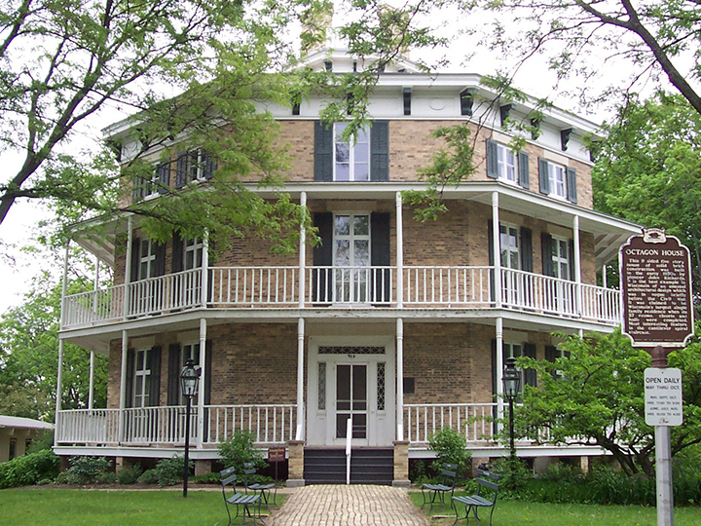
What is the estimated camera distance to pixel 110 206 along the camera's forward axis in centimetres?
1586

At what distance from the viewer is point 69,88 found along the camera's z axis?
15.4 m

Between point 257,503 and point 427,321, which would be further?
point 427,321

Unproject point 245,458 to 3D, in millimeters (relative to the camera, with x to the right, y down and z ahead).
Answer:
(-2146, 4002, 17494)

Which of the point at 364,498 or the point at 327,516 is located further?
the point at 364,498

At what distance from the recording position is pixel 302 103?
21.3 meters

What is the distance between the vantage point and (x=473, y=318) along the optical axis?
18.8 meters

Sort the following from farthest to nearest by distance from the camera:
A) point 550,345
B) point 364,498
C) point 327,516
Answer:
point 550,345 → point 364,498 → point 327,516

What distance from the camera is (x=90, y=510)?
13.2 m

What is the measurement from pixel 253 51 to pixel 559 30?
6.61 m

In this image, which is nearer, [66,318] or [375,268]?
[375,268]

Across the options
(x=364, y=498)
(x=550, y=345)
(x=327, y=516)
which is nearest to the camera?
(x=327, y=516)

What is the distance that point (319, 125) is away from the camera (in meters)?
20.9

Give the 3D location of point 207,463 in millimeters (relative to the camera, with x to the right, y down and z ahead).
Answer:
(-3107, 4358, 18599)

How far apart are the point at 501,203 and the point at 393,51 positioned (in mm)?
8454

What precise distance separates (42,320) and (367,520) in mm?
34557

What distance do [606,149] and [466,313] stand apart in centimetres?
600

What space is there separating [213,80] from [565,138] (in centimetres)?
1137

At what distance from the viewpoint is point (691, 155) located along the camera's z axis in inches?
1098

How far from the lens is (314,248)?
801 inches

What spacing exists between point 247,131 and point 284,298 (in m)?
3.98

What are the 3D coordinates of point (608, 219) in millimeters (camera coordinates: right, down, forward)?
(6757, -1137, 22284)

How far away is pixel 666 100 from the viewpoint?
12.6 meters
